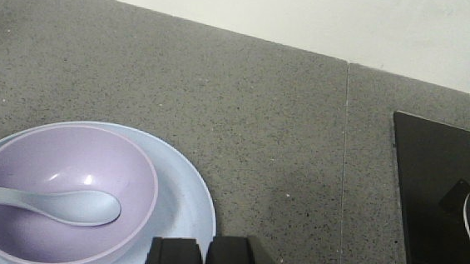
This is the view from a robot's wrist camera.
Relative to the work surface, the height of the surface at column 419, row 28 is 0.070 m.
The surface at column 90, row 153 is 0.042 m above the work surface.
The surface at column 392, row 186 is 0.000 m above the work surface.
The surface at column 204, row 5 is 0.027 m above the work surface.
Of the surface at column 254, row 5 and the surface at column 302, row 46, the surface at column 254, row 5 is higher.
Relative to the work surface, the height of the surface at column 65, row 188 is 0.018 m.
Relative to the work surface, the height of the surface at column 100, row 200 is 0.016 m.
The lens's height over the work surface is 0.307 m.
